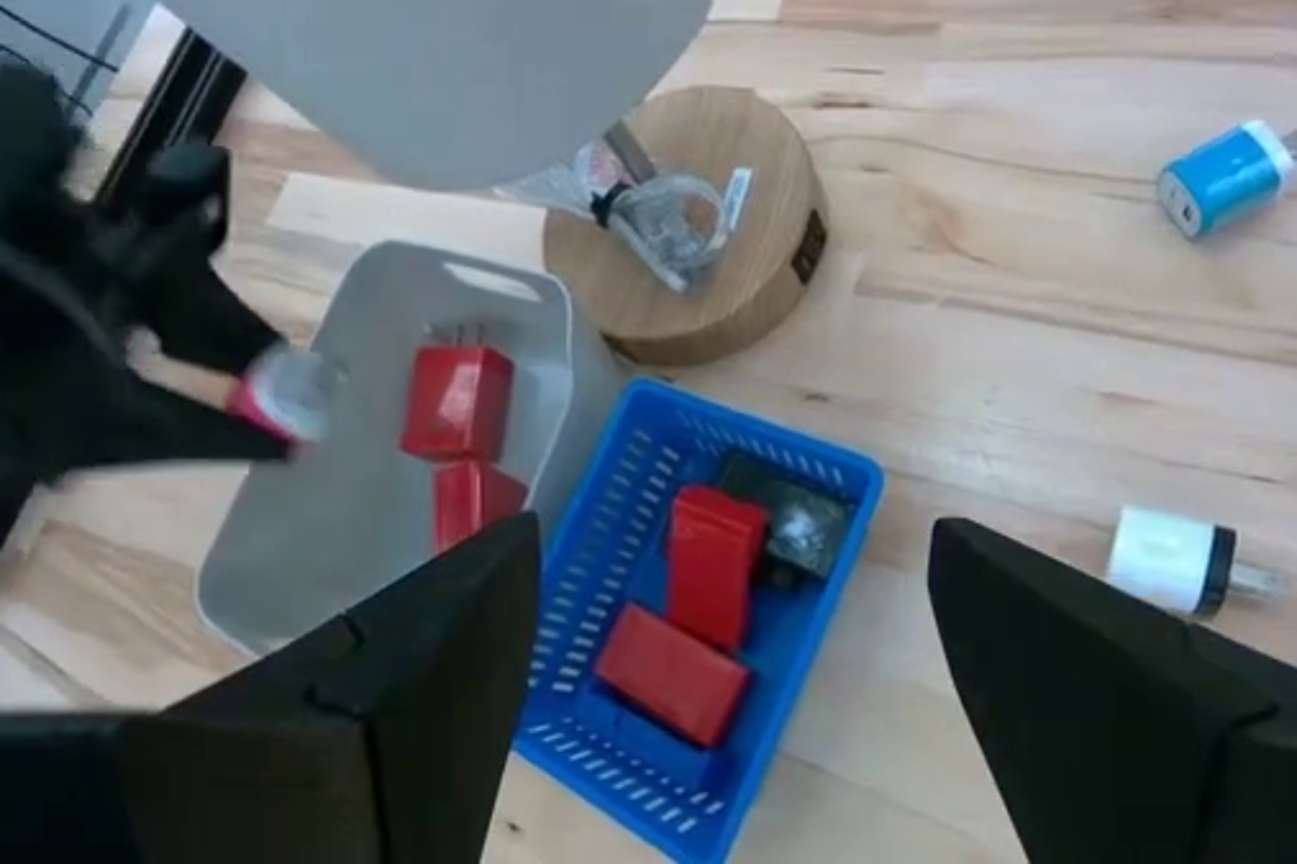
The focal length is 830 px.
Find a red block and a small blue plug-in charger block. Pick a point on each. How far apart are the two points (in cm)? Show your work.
Red block: pixel (677, 680), depth ≈ 33.7 cm
Small blue plug-in charger block: pixel (1226, 180), depth ≈ 31.0 cm
Offset across the image ≈ 28.5 cm
Depth offset = 33.7 − 31.0 = 2.7 cm
Straight-line distance = √(offset across the image² + depth offset²) = √(28.5² + 2.7²) = 28.6 cm
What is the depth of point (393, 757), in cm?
6.3
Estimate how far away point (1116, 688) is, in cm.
6.9
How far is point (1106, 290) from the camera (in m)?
0.342
